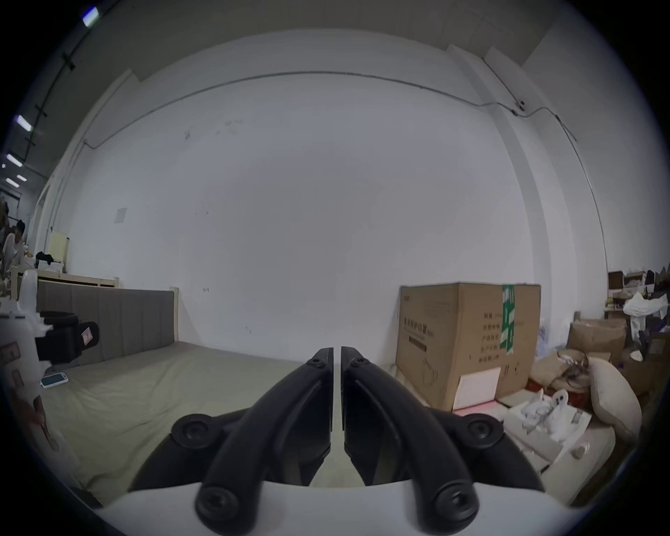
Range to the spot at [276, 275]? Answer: 116.8 cm
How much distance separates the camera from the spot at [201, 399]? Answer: 51.0 cm
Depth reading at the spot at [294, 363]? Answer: 106.6 cm
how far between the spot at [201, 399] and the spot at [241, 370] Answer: 33.5 cm
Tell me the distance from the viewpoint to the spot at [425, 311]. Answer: 82.4 cm
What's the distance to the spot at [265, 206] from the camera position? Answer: 121.9 cm
